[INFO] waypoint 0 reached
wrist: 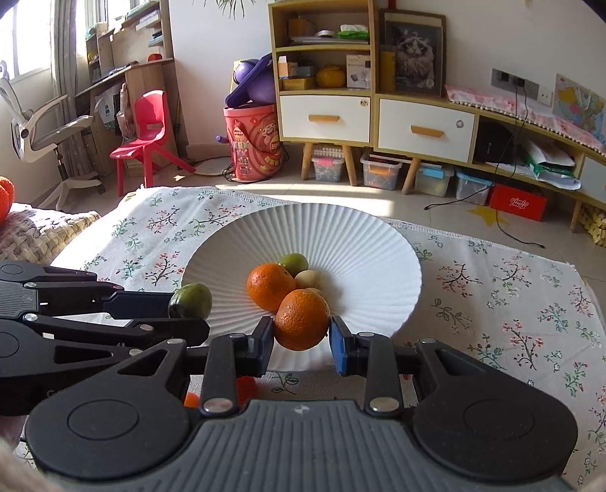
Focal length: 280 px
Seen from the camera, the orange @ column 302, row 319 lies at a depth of 13.3 centimeters.
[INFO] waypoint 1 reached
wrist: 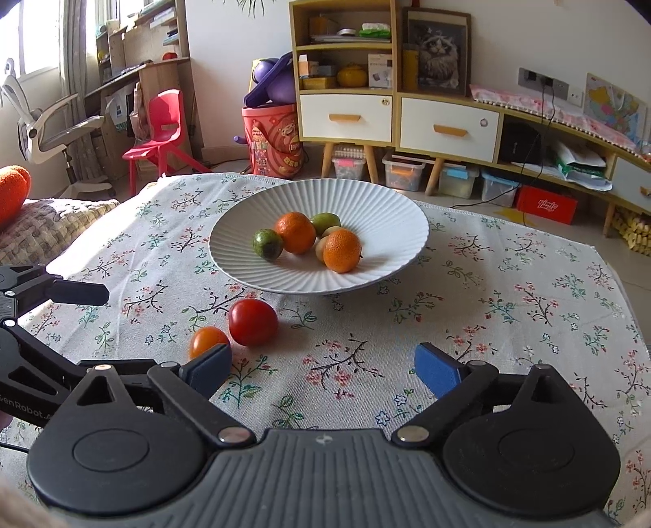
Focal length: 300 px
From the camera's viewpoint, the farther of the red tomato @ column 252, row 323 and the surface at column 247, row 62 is the surface at column 247, row 62.
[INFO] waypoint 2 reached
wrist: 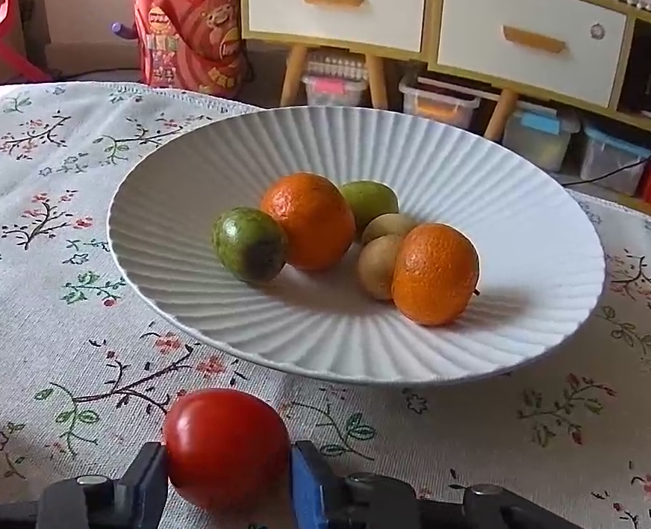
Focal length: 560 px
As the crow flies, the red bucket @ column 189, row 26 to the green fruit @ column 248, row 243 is 107.3 centimeters.
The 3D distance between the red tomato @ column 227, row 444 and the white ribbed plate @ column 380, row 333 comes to 8.0 centimeters.
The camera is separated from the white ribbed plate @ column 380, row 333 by 19.7 centimeters.
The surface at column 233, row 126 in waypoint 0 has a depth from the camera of 112.1 centimeters.
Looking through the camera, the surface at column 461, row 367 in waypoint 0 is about 7.0 centimeters away.
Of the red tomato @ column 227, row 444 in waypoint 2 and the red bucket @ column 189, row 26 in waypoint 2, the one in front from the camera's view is the red tomato.
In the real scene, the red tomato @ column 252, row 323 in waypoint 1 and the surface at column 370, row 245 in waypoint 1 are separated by 14.1 centimeters, point to point.
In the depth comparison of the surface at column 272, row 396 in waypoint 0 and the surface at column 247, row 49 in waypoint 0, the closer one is the surface at column 272, row 396 in waypoint 0.
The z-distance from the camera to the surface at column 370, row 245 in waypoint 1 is 29.1 centimeters.
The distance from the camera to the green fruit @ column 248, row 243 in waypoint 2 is 20.5 centimeters.
